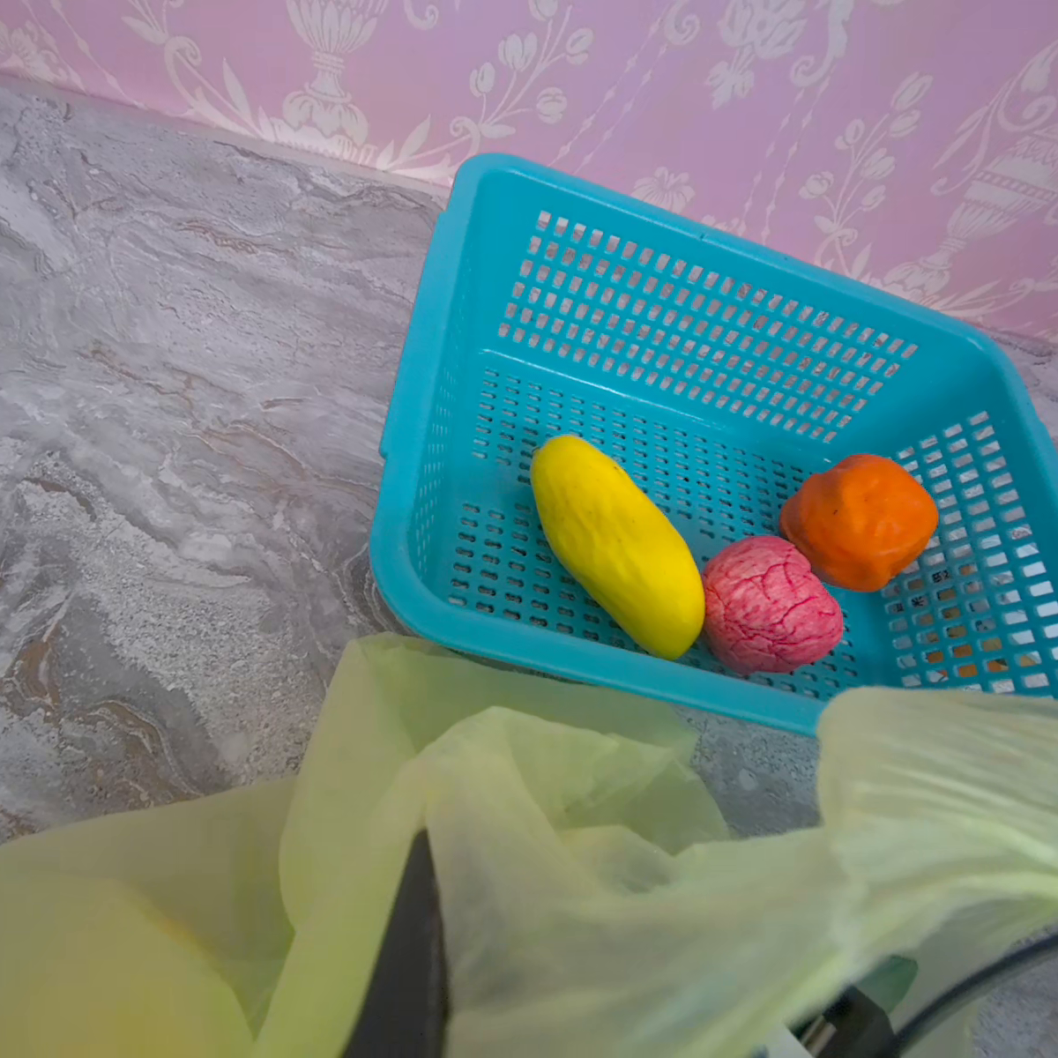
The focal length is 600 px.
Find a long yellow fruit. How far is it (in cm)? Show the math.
Location: (616, 541)
Edge pixels: (537, 453), (698, 634)
Apparent size = √((698 - 537)² + (634 - 453)²) = 242 px
Actual size ≈ 12.0 cm
Distance = focal length · actual size / apparent size = 600 · 12.0 / 242 = 29.8 cm
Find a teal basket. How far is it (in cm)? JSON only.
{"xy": [605, 321], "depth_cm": 38.3}
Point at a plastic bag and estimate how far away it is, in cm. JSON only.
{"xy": [1028, 777], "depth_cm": 9.1}
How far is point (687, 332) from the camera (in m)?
0.383
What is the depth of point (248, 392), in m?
0.344
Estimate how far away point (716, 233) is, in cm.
34.7
